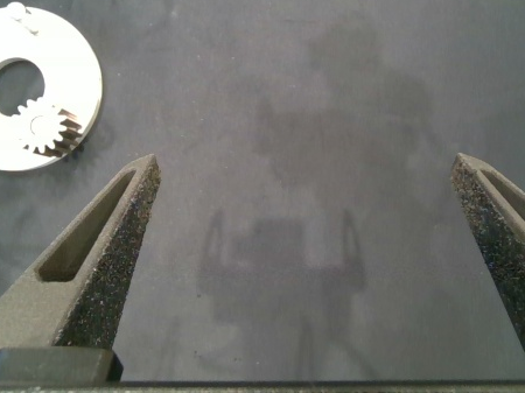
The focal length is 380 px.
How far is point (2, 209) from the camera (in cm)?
31.2
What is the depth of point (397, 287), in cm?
30.4
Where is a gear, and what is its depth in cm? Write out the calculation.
Pixel: (48, 124)
Endpoints: (34, 152), (57, 108)
Size in the image = sqrt((57 - 34)**2 + (152 - 108)**2) = 50 px
Physical size ~ 3.8 cm
Depth = focal length * physical size / size in the image = 380 * 3.8 / 50 = 28.9 cm
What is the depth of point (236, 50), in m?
0.321
